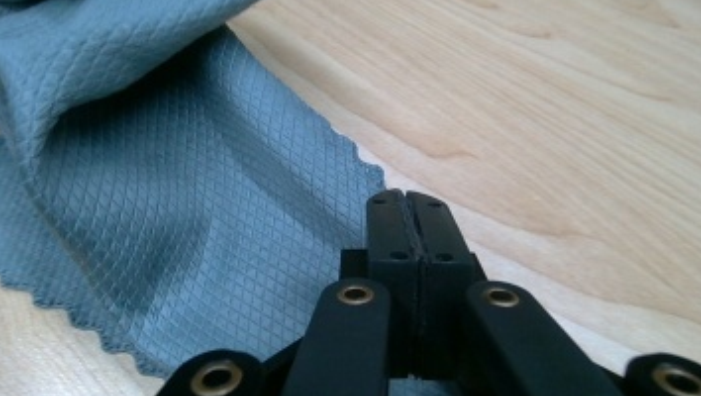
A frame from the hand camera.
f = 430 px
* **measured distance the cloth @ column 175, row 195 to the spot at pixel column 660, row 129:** 0.202 m
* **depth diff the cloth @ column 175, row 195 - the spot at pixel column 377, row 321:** 0.068 m
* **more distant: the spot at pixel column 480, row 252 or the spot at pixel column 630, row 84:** The spot at pixel column 630, row 84
